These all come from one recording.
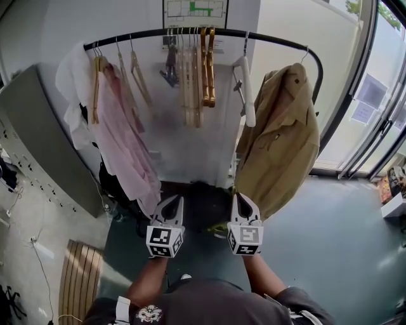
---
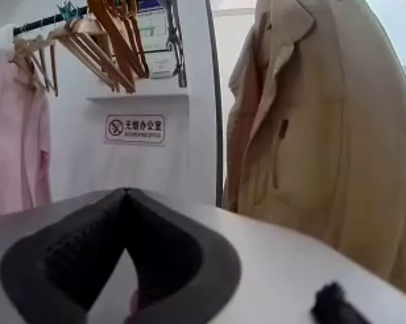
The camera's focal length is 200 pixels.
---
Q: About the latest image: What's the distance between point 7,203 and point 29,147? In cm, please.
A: 22.9 centimeters
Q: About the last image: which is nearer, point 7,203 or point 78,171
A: point 7,203
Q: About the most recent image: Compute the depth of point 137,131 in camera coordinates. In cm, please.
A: 73.2 centimeters
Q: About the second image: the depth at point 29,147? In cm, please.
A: 51.1 centimeters
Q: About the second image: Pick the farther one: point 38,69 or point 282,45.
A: point 38,69
